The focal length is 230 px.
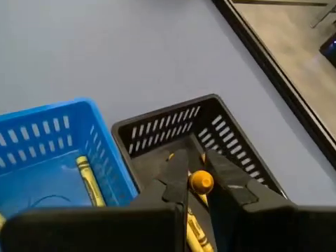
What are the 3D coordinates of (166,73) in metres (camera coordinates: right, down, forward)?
(-0.001, -0.066, 0.288)

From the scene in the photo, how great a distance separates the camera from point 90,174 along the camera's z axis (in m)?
0.191

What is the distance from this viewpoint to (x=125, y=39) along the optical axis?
29.4cm

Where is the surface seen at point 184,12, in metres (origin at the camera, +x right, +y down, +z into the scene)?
(0.027, -0.186, 0.370)

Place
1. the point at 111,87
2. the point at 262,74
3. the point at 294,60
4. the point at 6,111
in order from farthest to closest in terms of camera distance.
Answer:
the point at 294,60 → the point at 262,74 → the point at 111,87 → the point at 6,111

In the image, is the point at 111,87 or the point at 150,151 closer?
the point at 150,151

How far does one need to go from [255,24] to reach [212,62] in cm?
216.4

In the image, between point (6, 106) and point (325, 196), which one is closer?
point (6, 106)

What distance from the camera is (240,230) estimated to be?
0.061 meters

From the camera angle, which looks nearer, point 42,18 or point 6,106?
point 6,106

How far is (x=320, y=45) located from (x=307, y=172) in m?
2.739

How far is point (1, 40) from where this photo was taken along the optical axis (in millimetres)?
236

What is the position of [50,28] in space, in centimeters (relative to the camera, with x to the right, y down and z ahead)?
(-13.6, -11.3, 26.5)

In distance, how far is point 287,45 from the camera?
7.058ft

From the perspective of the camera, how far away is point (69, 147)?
0.646 ft

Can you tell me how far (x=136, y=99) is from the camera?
25.4cm

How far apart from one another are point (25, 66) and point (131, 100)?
109 millimetres

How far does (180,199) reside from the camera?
0.062 meters

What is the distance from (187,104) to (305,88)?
205.0 centimetres

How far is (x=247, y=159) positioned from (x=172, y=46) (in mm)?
190

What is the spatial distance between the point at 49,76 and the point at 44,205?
128mm

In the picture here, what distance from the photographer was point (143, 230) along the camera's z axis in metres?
0.035

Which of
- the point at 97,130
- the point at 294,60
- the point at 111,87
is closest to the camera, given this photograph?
the point at 97,130
